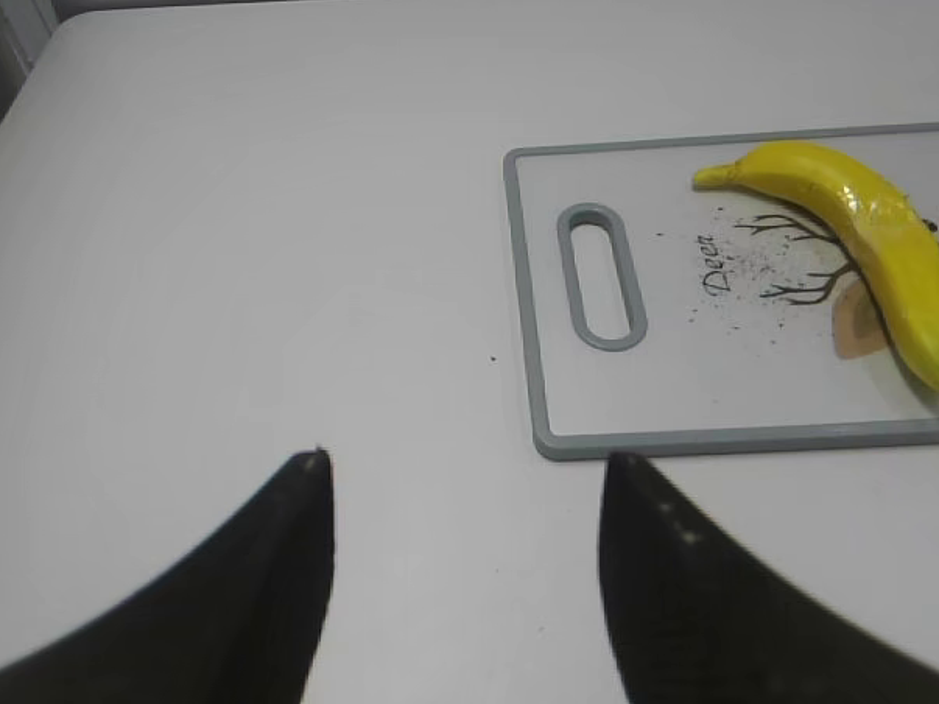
- How much farther forward along the approach axis is the banana than the fingertips?
- around 30.6 cm
- Is the banana leftward or rightward of the gripper?
- right
